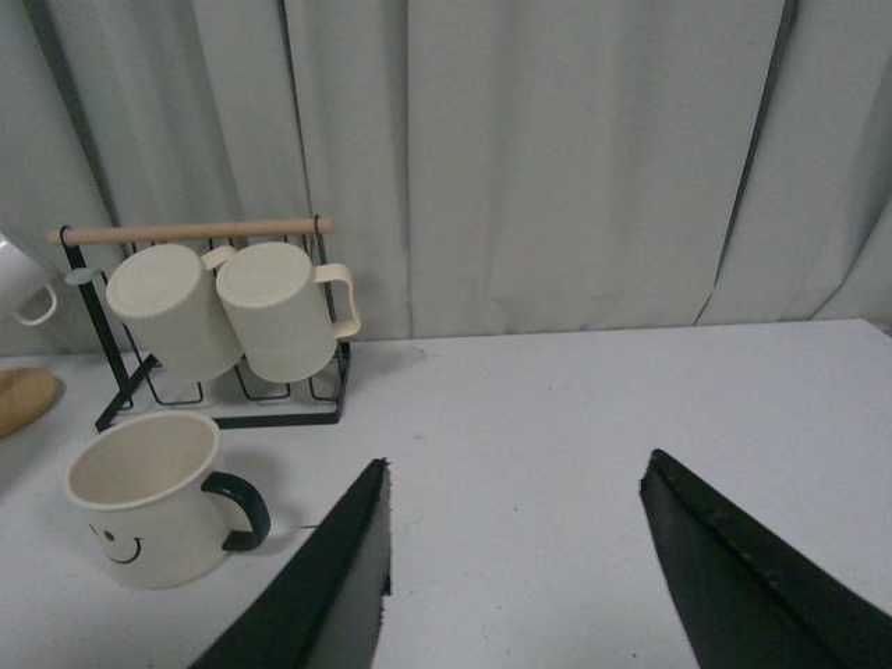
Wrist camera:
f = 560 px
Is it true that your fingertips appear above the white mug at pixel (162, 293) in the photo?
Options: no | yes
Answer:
no
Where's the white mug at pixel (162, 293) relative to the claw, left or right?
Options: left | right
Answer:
left
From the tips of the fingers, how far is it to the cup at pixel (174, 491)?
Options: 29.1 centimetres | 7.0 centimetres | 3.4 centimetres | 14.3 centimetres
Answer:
29.1 centimetres
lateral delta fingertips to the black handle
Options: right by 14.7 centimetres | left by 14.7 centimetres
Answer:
left by 14.7 centimetres
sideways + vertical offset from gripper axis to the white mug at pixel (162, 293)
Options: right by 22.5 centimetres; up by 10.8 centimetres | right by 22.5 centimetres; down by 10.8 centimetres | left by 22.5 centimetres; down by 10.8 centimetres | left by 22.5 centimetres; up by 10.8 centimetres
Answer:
left by 22.5 centimetres; down by 10.8 centimetres
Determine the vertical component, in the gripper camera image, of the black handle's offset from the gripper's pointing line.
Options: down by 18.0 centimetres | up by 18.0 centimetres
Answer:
down by 18.0 centimetres
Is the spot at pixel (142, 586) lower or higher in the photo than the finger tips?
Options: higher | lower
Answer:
lower
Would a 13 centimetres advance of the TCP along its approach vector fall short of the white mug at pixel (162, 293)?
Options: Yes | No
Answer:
Yes
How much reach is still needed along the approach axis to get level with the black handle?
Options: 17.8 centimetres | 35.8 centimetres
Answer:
17.8 centimetres
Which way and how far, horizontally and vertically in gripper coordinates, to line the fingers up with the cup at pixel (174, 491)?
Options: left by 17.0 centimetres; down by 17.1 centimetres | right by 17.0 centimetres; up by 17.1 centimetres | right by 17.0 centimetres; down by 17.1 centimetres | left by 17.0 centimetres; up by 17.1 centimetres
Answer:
left by 17.0 centimetres; down by 17.1 centimetres
